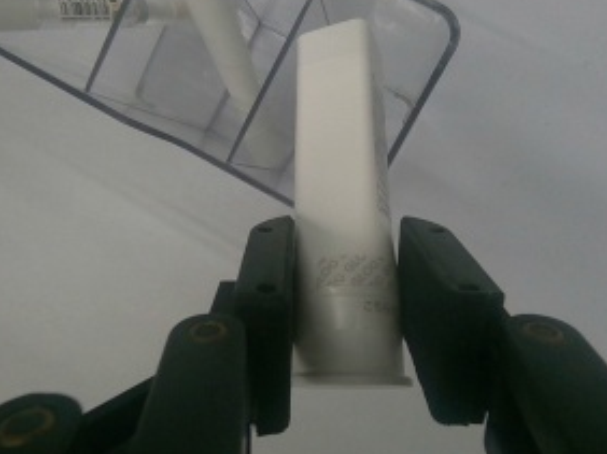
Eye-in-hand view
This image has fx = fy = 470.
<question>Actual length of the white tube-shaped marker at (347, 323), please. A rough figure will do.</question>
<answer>7 cm.</answer>
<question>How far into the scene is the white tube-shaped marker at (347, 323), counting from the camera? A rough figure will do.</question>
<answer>9 cm.</answer>
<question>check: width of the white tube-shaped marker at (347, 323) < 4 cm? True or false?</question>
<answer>True.</answer>
